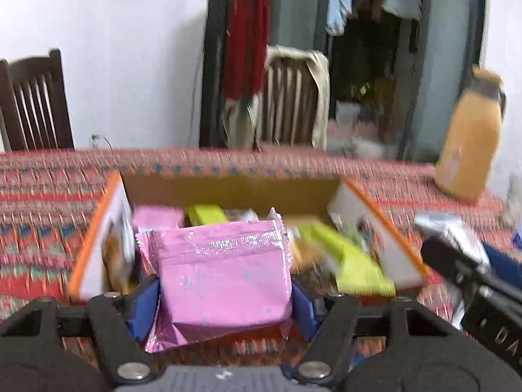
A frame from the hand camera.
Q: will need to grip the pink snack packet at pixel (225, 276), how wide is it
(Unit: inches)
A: 2.3 in
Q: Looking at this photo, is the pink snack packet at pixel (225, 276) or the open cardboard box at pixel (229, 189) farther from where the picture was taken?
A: The open cardboard box
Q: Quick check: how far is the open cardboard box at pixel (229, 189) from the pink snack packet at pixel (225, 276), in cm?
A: 29.7 cm
